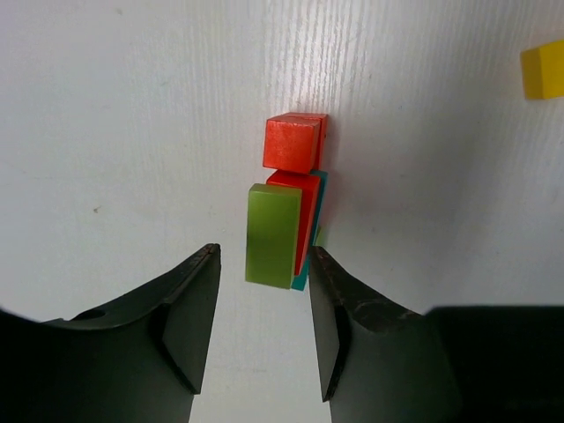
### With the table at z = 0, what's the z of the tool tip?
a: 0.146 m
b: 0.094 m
b

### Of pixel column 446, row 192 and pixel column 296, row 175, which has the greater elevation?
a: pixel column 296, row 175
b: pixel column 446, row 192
a

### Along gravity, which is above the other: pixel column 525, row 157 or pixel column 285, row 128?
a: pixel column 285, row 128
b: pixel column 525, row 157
a

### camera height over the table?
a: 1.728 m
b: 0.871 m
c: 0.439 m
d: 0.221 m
d

